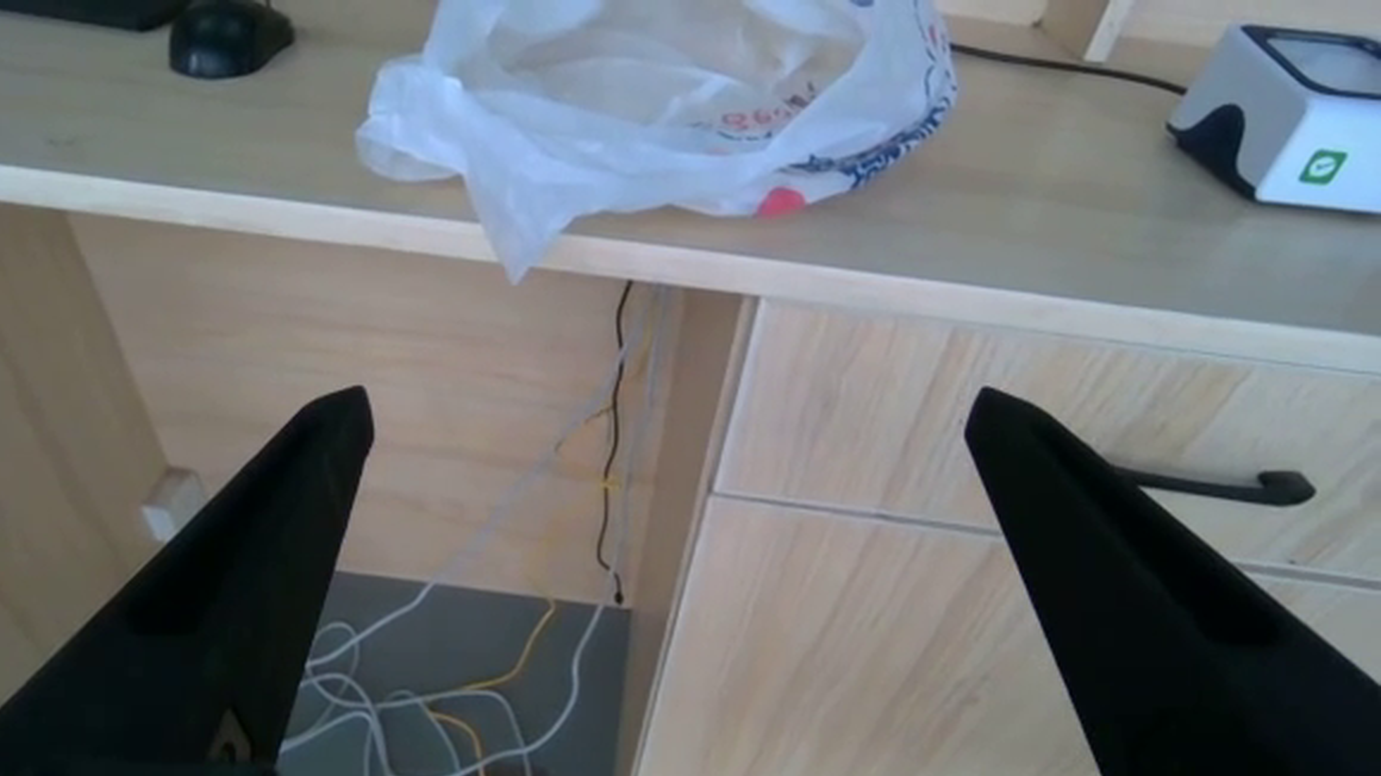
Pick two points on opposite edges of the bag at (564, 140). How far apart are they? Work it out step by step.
True size: about 27.7 cm
Edges: (358, 140), (922, 140)
Size in the image = 922 - 358 = 564 px
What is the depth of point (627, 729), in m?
0.861
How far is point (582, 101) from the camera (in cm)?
45.8
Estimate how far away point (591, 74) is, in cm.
46.8
